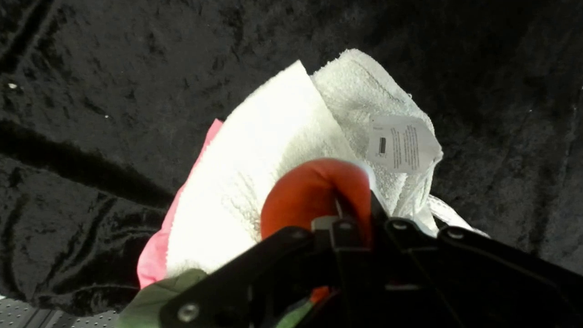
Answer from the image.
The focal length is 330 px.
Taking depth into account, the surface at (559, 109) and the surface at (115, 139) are 13.4 inches apart.
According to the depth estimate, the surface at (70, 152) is 11.0 inches from the camera.
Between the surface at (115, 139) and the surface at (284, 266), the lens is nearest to the surface at (284, 266).
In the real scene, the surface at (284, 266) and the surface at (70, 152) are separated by 10.0 inches, point to point.
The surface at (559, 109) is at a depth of 9.5 inches.
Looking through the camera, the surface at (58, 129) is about 10.7 inches away.
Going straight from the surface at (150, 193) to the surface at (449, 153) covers 9.7 inches.
